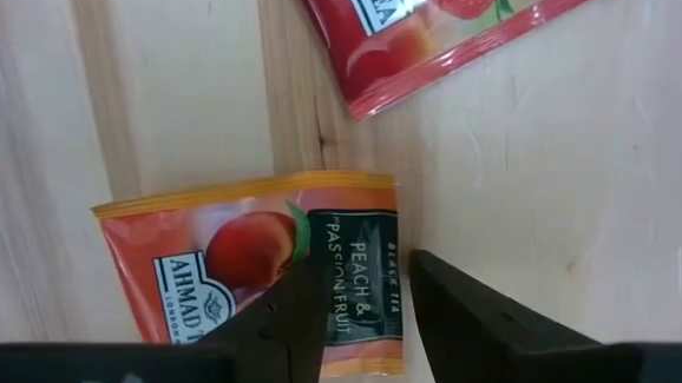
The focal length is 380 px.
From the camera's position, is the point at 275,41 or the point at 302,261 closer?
the point at 275,41

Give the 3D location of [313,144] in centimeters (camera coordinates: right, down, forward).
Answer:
(-0.6, -0.9, 7.7)

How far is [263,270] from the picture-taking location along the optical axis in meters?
0.084

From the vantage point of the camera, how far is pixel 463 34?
73mm

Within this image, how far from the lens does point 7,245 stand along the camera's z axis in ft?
0.259

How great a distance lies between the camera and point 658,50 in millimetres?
79

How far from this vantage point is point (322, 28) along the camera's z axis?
0.068 m

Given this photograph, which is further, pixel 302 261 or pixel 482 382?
pixel 302 261

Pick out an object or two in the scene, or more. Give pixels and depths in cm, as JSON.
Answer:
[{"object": "peach sachet", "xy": [271, 271], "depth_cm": 8.5}]

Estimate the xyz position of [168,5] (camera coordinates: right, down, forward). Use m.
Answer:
(-0.031, -0.034, 0.068)

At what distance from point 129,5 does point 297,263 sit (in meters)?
0.062

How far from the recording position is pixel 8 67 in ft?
0.227

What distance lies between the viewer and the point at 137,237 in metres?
0.080

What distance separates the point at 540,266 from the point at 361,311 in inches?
1.74

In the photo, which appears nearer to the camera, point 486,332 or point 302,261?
point 486,332

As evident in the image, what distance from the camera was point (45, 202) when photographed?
7.7 centimetres

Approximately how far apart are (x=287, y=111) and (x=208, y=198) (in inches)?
0.97

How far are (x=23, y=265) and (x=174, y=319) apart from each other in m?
0.034
